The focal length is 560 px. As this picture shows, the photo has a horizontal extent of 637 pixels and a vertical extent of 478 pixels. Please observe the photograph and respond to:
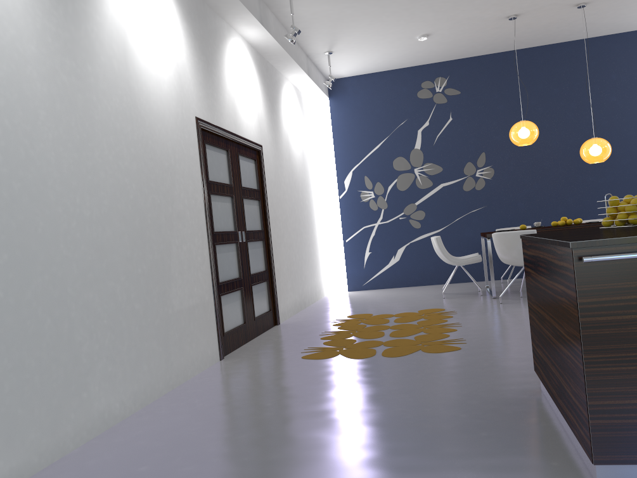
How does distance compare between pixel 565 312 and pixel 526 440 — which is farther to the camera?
pixel 526 440

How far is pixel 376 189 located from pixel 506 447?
6.97 meters

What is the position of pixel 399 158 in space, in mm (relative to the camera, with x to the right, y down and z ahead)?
(1303, -1298, 9026)

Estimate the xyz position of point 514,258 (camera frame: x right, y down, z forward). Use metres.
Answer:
(2.16, 0.22, 6.18)

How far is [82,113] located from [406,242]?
6.51m

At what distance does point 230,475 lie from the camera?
2352mm

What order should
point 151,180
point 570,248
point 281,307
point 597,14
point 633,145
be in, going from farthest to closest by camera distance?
point 633,145, point 597,14, point 281,307, point 151,180, point 570,248

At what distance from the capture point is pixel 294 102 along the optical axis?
26.8 ft

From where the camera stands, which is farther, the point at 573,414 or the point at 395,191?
the point at 395,191

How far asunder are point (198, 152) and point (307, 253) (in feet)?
11.8

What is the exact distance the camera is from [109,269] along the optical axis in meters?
3.31

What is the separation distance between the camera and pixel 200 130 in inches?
188

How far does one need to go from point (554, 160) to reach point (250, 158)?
4.97 metres

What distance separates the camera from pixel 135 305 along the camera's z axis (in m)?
3.55

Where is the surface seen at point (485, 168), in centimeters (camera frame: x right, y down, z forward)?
(260, -110, 874)

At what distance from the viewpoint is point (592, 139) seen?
6929 millimetres

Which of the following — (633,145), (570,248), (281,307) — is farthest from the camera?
(633,145)

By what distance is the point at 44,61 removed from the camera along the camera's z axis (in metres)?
2.93

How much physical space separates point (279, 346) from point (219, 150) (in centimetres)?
190

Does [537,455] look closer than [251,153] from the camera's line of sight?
Yes

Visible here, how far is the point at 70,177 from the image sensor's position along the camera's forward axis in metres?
3.04

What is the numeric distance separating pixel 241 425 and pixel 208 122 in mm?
2871

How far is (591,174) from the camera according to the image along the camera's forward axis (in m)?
8.42
